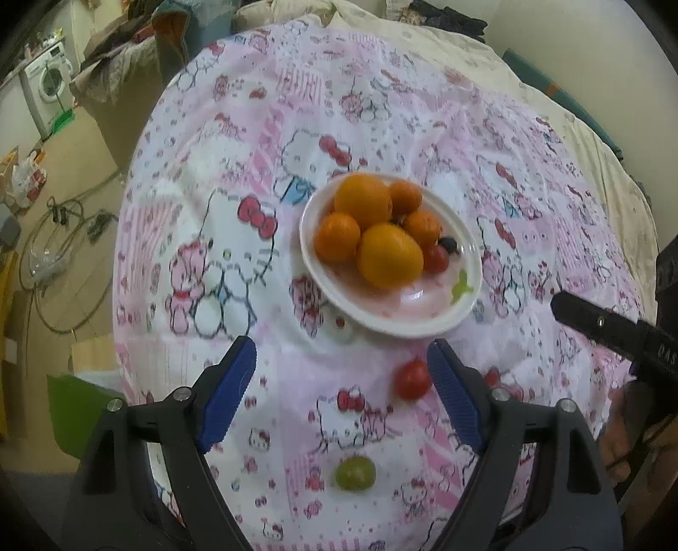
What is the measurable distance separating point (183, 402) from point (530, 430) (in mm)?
108

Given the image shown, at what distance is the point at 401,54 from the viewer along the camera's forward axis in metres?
0.54

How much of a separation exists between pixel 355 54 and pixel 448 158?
0.32 metres

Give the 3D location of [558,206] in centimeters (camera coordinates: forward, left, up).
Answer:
(37.7, -43.7, 13.2)

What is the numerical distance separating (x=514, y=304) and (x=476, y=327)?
70mm

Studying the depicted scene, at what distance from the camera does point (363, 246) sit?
0.726ft

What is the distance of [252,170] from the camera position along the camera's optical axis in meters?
0.26

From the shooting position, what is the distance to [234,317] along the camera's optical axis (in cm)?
19.3

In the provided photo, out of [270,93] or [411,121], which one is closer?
[270,93]

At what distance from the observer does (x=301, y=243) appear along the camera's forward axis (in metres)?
0.23

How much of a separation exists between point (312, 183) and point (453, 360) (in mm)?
245

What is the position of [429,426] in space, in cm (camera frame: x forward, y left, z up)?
(19.2, -7.8, -13.6)

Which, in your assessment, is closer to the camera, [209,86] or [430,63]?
[209,86]

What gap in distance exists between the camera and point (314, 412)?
0.18 m

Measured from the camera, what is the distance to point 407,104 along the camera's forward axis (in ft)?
1.38

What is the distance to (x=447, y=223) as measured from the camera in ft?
0.96

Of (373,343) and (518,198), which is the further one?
(518,198)

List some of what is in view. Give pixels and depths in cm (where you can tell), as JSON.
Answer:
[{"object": "red cherry tomato", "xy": [437, 259], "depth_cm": 25.6}, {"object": "green grape", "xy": [355, 474], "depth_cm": 14.6}, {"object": "washing machine", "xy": [47, 85]}, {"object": "cloth-covered bed", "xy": [339, 106], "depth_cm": 37.1}, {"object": "white plate", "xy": [424, 322], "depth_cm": 22.2}, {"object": "loose red tomato", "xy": [412, 378], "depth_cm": 19.5}]
